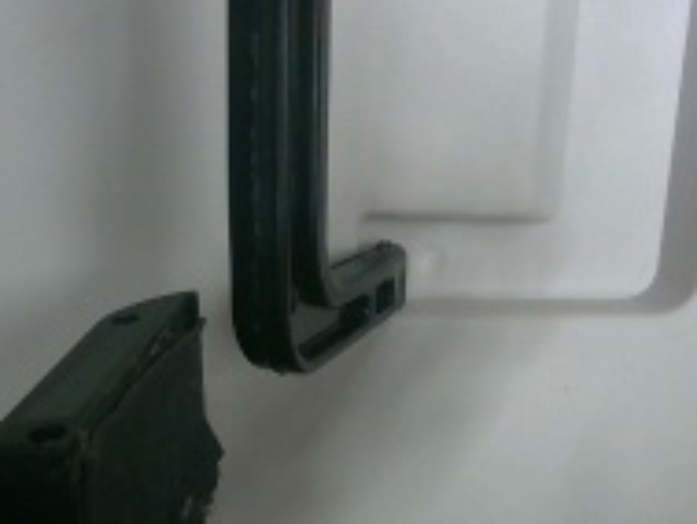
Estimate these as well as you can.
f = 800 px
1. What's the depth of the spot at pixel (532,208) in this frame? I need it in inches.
5.5 in
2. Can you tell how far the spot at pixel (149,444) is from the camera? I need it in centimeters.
8.0 cm
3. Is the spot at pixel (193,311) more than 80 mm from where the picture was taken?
yes
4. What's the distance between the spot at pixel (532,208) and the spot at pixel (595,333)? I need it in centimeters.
2.6 cm
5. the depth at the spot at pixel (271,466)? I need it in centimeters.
13.9 cm
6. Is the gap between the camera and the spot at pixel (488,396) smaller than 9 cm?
no
